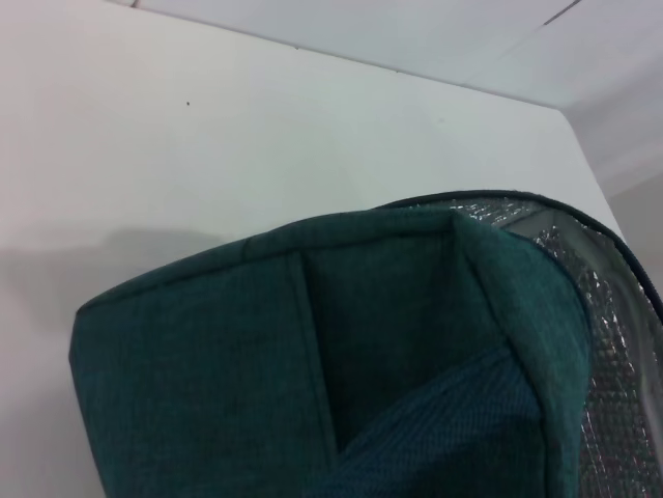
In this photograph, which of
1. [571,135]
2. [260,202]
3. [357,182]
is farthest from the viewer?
[571,135]

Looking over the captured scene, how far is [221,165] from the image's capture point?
1.345ft

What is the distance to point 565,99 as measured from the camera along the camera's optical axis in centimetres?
82.2

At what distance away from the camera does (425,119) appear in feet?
1.993

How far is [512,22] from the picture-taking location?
0.589 meters

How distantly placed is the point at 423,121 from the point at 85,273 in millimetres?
382

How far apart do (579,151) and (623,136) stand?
296 millimetres

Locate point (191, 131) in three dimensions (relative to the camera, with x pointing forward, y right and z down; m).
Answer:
(0.404, -0.085, -0.077)

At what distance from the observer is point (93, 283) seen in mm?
319

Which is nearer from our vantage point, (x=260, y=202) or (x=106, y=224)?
(x=106, y=224)

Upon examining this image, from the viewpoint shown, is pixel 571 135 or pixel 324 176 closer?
pixel 324 176

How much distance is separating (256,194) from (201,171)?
42 mm

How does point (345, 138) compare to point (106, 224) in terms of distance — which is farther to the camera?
point (345, 138)

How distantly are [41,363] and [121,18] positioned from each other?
0.228 meters

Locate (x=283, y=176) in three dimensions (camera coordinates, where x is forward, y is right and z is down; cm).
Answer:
(44.6, -2.9, -5.3)

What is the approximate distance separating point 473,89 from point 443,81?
2.37 inches

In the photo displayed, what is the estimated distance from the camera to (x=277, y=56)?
1.617ft

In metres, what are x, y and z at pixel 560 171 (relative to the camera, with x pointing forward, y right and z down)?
(0.778, 0.289, -0.099)

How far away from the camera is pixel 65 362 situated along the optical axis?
0.295 meters

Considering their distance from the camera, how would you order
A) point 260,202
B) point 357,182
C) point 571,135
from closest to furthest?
point 260,202 < point 357,182 < point 571,135

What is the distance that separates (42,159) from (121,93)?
0.073 m

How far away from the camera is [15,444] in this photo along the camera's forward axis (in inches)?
10.52

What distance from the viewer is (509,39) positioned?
0.618 meters
